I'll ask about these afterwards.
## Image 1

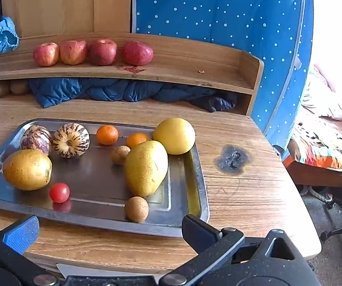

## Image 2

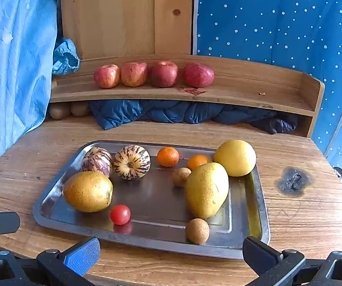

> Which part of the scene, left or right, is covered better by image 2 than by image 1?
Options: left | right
left
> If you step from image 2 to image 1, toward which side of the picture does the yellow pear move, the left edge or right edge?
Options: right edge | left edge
left edge
